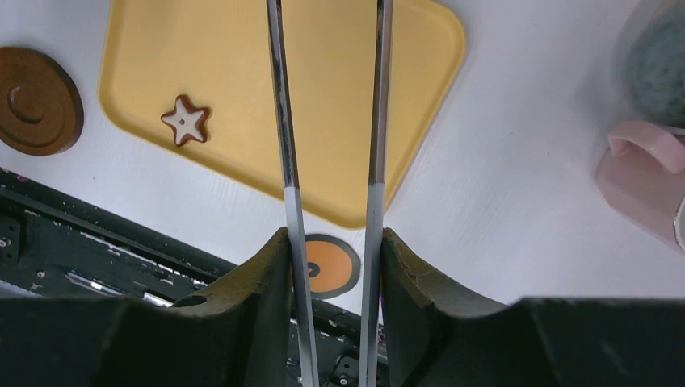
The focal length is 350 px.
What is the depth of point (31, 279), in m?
0.435
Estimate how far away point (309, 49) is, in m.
0.318
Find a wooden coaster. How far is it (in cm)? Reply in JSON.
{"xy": [41, 106], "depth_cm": 35.7}
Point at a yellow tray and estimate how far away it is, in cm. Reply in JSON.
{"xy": [187, 47], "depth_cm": 32.8}
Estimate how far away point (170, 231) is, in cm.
40.0
